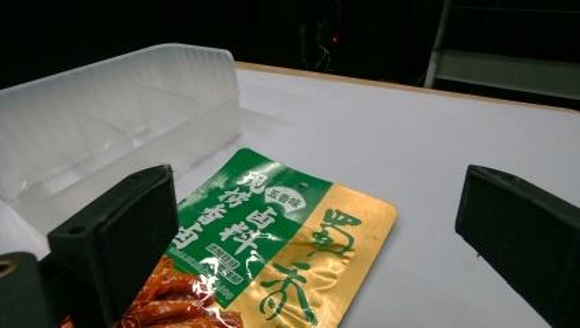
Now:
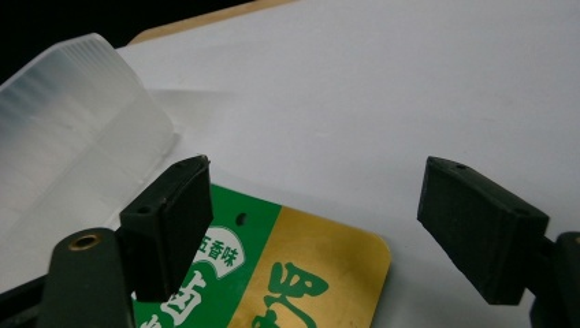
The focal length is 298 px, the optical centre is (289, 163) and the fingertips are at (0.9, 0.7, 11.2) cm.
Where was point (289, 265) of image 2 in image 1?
[337, 211]
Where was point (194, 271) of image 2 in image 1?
[267, 206]
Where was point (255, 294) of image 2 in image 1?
[314, 222]
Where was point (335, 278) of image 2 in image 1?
[366, 219]
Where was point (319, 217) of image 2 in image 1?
[357, 192]
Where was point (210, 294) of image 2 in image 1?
[281, 219]
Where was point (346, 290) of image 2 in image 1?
[372, 224]
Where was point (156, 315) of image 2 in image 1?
[243, 221]
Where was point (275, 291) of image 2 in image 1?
[327, 221]
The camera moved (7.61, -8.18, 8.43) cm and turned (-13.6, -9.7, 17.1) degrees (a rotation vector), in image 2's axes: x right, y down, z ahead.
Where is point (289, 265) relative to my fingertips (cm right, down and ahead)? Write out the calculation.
Same point in image 1: (337, 211)
Lens distortion: small
With the camera's turn undone = (337, 211) rotated by (13.6, 9.7, -17.1) degrees = (392, 117)
Disparity in y = 117 - 265 = -148 px
Pixels from centre = 117 - 163 = -46 px
Depth = (focal length * move down - pixels from centre * move ahead) / disparity = (298 * (-8.18) - (-46) * 8.43) / (-148) = (-2437.64 - (-387.78)) / (-148) = -2049.86 / (-148) = 13.9 cm
Right of the camera = (x - centre x) * depth / focal length = (289 - 289) * 13.9 / 298 = 0.0 cm
Down from the camera = (y - centre y) * depth / focal length = (265 - 163) * 13.9 / 298 = 4.8 cm
From the fingertips = (right, down, depth) - fingertips = (0.0, 4.8, 13.9) - (0.9, 0.7, 11.2) = (-0.9, 4.1, 2.7) cm
If I closed now, would that point be between the fingertips? no
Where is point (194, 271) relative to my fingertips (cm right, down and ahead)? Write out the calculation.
Same point in image 1: (267, 206)
Lens distortion: small
With the camera's turn undone = (267, 206) rotated by (13.6, 9.7, -17.1) degrees = (320, 133)
Disparity in y = 133 - 271 = -138 px
Pixels from centre = 133 - 163 = -30 px
Depth = (focal length * move down - pixels from centre * move ahead) / disparity = (298 * (-8.18) - (-30) * 8.43) / (-138) = (-2437.64 - (-252.9)) / (-138) = -2184.74 / (-138) = 15.8 cm
Right of the camera = (x - centre x) * depth / focal length = (194 - 289) * 15.8 / 298 = -5.0 cm
Down from the camera = (y - centre y) * depth / focal length = (271 - 163) * 15.8 / 298 = 5.7 cm
From the fingertips = (right, down, depth) - fingertips = (-5.0, 5.7, 15.8) - (0.9, 0.7, 11.2) = (-5.9, 5.0, 4.6) cm
If I closed now, would that point be between the fingertips? no
